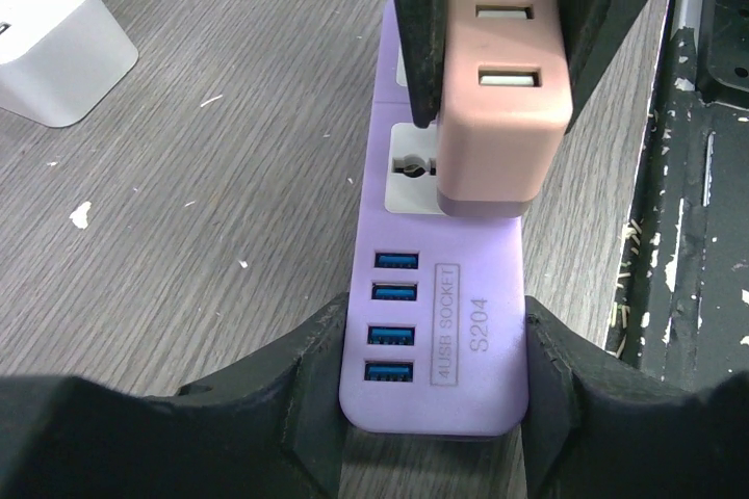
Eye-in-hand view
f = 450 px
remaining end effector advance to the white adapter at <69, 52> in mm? 78 mm.
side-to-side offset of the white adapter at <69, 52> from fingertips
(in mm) Left: 133 mm.
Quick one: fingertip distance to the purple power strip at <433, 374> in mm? 37 mm.
